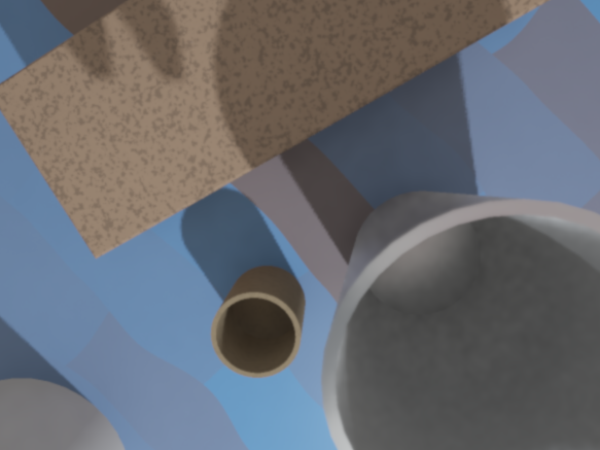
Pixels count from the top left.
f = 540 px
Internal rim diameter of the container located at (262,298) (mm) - 29 millimeters
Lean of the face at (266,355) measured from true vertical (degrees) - 0 deg
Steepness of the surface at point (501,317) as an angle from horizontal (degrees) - 84 deg
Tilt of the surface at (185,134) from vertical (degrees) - 90 deg
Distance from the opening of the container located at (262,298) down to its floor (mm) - 32 millimeters
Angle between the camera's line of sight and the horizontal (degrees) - 79 deg
